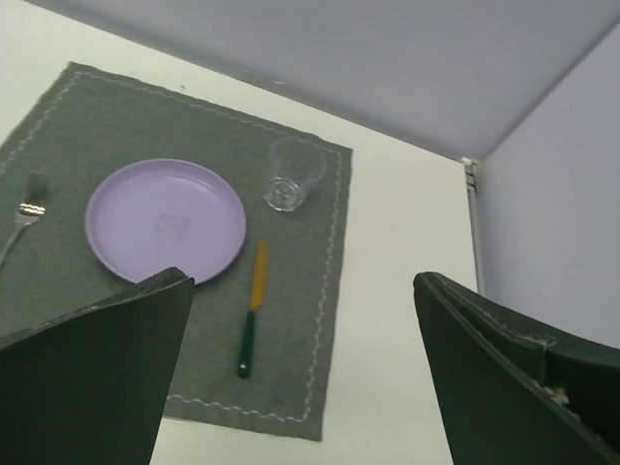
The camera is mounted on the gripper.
[INFO] relative depth the point at (408, 272) wrt the knife located at (251, 311): 12.6 centimeters
[INFO] the point at (109, 115) z distance from camera: 59.6 centimeters
[INFO] the point at (105, 330) z distance from camera: 8.8 centimeters
[INFO] distance camera to the point at (496, 34): 63.4 centimeters
[INFO] range delta the point at (378, 165) minus the point at (392, 404): 22.2 centimeters
[INFO] distance from camera to the point at (420, 135): 82.2 centimeters
